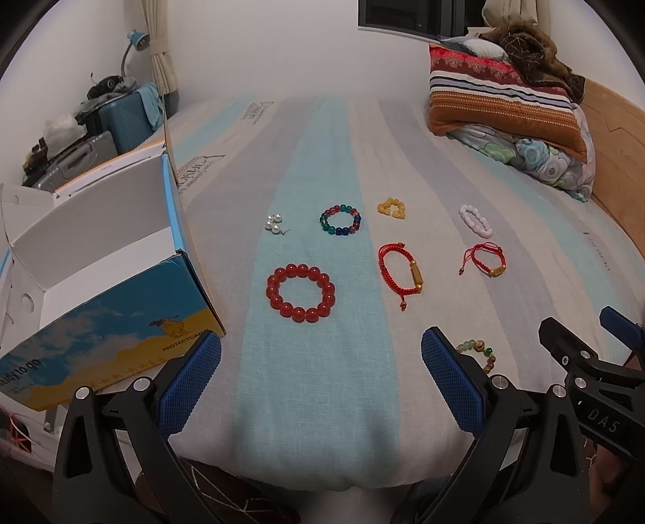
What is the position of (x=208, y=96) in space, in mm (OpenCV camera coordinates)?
(-595, -888, 981)

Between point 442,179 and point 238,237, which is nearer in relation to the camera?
point 238,237

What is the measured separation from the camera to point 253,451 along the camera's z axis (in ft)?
0.501

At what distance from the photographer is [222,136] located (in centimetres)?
69.3

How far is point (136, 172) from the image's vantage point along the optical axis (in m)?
0.252

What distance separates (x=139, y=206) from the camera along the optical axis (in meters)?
0.285

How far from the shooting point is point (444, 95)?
66.2 cm

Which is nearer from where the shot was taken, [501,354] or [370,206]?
[501,354]

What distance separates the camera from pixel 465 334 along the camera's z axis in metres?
0.223

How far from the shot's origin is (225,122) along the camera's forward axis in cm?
79.0

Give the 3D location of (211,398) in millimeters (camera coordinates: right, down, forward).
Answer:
(-97, 119, 181)

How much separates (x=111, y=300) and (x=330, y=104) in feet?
3.575

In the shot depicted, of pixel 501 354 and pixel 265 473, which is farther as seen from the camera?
pixel 501 354

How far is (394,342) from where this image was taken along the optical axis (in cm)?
22.2

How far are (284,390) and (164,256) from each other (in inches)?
9.42

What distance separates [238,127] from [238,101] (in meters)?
0.380

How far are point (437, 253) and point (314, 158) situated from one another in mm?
361

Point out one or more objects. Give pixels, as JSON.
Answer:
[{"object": "blanket", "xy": [507, 101]}, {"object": "red bead bracelet", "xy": [300, 292]}, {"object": "lamp", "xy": [140, 41]}, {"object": "red cord bracelet", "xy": [400, 272]}]
